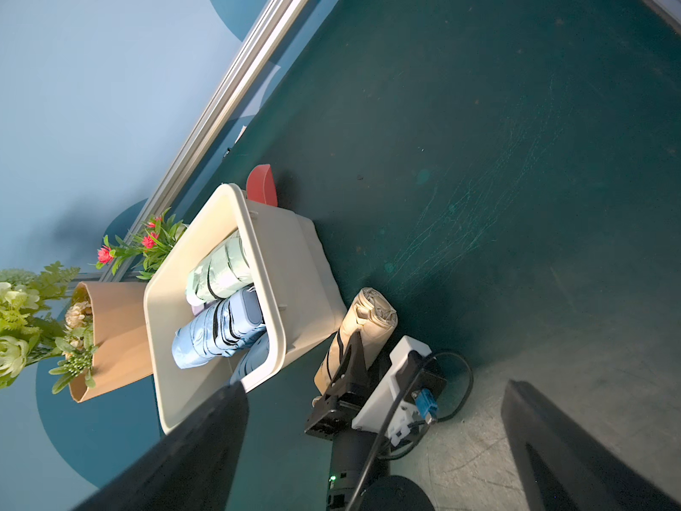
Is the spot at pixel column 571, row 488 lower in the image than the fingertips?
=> yes
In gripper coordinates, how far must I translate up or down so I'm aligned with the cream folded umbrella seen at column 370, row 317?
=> 13.5 centimetres down
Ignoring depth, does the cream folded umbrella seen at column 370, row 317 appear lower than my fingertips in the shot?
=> no
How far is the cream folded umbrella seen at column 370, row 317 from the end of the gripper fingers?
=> 24.8 centimetres
